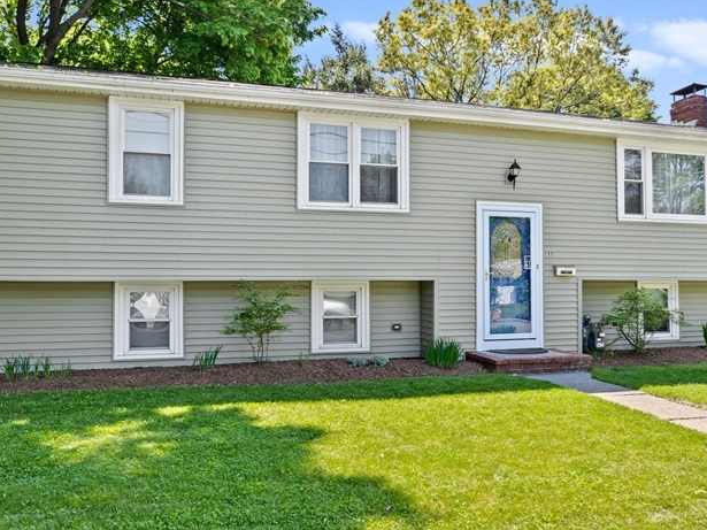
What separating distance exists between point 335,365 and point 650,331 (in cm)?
561

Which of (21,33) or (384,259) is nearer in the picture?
(384,259)

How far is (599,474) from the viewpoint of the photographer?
171 inches

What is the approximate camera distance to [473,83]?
85.0 feet

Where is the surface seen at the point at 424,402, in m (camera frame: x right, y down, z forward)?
(0.81, 1.54, 6.95)

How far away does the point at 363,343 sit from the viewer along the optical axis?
34.2 ft

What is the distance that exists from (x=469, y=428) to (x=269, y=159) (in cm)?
554

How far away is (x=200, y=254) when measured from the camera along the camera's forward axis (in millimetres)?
9364

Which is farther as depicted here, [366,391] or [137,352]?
[137,352]

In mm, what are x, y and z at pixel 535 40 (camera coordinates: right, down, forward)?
(7571, -9286, 25796)

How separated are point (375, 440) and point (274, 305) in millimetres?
4296

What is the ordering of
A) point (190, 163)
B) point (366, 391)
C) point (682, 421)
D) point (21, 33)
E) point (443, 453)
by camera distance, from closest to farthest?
point (443, 453), point (682, 421), point (366, 391), point (190, 163), point (21, 33)

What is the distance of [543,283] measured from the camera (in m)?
10.6

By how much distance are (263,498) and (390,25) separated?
82.0ft

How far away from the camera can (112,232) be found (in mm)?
9096

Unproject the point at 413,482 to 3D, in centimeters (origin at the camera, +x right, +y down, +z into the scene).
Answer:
(41, 149, 424)

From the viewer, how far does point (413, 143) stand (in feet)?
33.5

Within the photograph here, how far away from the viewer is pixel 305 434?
5647 mm

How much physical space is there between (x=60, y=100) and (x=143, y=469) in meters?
6.23

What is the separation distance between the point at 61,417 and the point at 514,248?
23.8ft

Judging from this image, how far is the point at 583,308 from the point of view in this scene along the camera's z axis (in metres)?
11.5

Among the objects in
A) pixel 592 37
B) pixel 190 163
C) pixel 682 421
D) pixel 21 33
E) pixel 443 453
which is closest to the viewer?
pixel 443 453

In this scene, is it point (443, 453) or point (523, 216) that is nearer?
point (443, 453)
